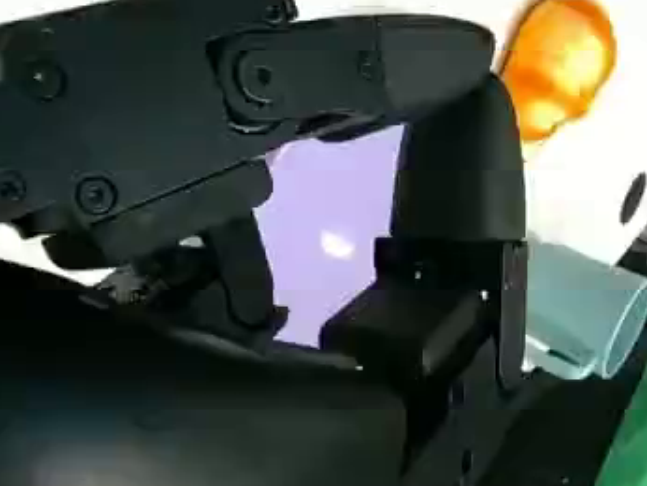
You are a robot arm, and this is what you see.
### How far apart are the point at x=345, y=185 and the point at x=578, y=126 in real space, point to point, in cm?
roughly 27.5 centimetres

### How far away from the viewer does the point at x=556, y=215 sit, in cm?
The depth is 57.1 centimetres.

### Can you tell how far the point at x=373, y=172 is from the camera, in cm?
Approximately 35.4 centimetres.

### how far is the point at x=556, y=215 from the point at x=373, y=172 in real life
Give it in cm.
Around 27.2 centimetres, point to point.

### Please report how much more distance separates the camera from the point at x=578, y=126 than from the point at x=345, y=185. Give it in cm.
Looks like 19.6 centimetres.

### Need to know the nearer one: the point at x=369, y=163 or the point at x=561, y=322.
the point at x=369, y=163

